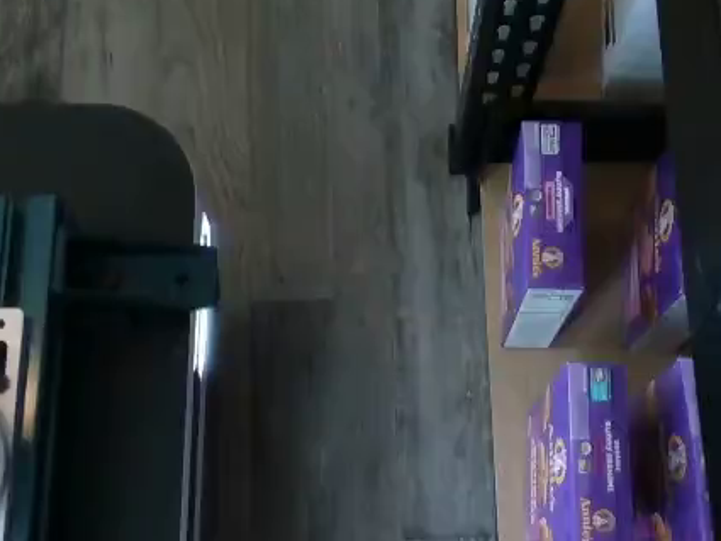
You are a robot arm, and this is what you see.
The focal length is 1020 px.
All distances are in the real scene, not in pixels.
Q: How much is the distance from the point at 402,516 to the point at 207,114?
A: 47.5 cm.
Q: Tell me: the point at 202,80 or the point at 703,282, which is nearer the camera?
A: The point at 703,282.
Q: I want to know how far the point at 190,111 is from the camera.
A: 112.5 cm.
